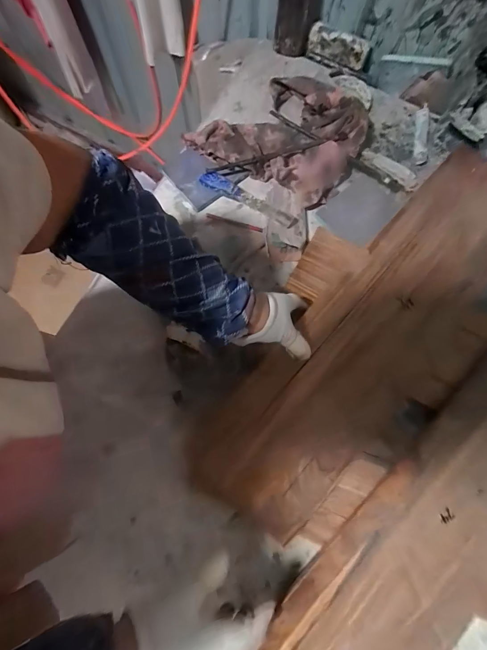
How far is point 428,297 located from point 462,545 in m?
0.333

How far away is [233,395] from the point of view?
44.3 cm

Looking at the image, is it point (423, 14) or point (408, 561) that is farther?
point (423, 14)

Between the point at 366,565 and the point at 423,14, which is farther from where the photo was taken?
the point at 423,14

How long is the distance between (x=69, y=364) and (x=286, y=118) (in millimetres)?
552

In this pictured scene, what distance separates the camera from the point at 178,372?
453 mm

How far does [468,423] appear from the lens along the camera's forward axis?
0.451m

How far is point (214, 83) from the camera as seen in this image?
77.1cm

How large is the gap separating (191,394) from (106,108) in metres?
1.163

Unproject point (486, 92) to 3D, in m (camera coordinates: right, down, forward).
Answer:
(0.386, -0.368, 0.510)

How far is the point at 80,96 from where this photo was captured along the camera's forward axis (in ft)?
3.502

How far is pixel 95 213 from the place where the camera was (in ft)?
0.920

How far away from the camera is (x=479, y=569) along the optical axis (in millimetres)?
417

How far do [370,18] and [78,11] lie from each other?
2.309 feet

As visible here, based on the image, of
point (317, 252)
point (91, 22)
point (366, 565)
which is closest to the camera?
point (366, 565)

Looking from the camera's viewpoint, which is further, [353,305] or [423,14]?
[423,14]

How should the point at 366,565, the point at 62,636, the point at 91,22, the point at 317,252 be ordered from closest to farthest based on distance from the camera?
1. the point at 62,636
2. the point at 366,565
3. the point at 317,252
4. the point at 91,22

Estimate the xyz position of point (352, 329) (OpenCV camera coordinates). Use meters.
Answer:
(0.154, 0.007, 0.456)

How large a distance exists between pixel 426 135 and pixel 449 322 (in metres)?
0.357

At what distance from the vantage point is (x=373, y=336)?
0.458 m

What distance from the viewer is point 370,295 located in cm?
46.7

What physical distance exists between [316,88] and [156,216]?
1.412ft

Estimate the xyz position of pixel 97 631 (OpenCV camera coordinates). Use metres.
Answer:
(-0.137, 0.289, 0.304)
